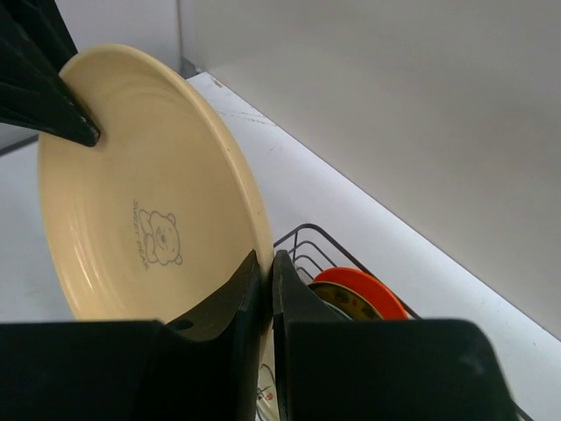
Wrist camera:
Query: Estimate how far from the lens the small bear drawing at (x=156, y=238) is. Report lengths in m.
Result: 0.205 meters
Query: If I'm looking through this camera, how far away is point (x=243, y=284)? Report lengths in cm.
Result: 10.1 centimeters
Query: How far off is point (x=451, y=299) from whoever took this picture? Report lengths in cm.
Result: 56.0 centimeters
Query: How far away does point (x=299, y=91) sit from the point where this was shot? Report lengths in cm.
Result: 65.3 centimeters
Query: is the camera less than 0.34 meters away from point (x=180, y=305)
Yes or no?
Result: yes
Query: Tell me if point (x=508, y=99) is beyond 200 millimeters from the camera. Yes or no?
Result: yes
